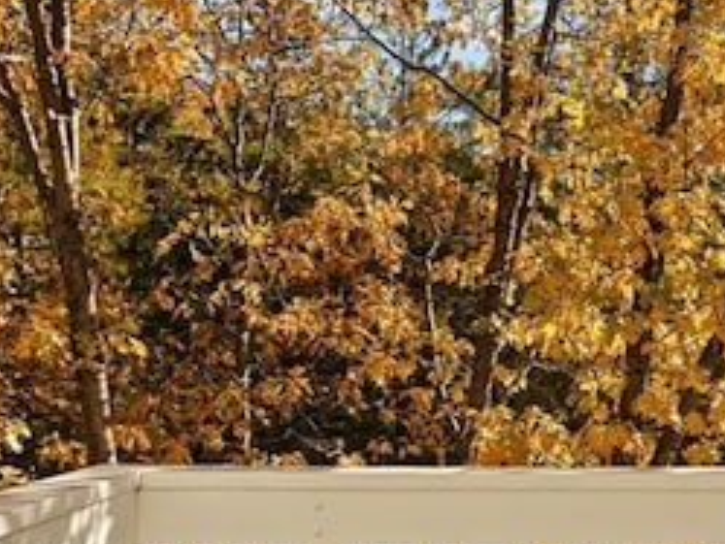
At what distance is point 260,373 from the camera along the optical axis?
20.5 ft

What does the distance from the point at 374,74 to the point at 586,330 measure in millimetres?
1665

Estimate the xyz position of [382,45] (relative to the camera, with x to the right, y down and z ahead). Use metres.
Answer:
(0.08, -0.87, 5.38)

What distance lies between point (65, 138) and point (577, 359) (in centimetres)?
204

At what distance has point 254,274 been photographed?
5907 millimetres

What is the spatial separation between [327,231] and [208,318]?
2.94 ft

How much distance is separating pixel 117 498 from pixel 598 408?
118 inches

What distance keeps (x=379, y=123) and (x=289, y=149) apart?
50cm

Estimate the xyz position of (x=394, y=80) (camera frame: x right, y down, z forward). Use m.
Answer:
(0.14, -0.78, 5.68)

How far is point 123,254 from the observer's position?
257 inches

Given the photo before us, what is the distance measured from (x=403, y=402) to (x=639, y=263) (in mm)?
1760

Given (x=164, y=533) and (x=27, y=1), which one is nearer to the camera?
(x=164, y=533)

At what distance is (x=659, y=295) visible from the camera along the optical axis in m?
4.43

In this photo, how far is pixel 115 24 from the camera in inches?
205

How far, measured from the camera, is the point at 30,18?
4.70 meters

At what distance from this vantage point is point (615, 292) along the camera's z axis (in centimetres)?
452

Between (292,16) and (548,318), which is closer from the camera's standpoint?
(548,318)

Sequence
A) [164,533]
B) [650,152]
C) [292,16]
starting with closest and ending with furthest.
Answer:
[164,533] < [650,152] < [292,16]

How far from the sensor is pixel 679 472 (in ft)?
7.56

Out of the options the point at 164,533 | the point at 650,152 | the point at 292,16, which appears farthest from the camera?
the point at 292,16

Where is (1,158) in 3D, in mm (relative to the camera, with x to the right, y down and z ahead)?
(-1582, -494, 6226)

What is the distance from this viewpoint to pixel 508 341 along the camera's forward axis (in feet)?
17.1

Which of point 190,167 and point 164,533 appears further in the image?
point 190,167
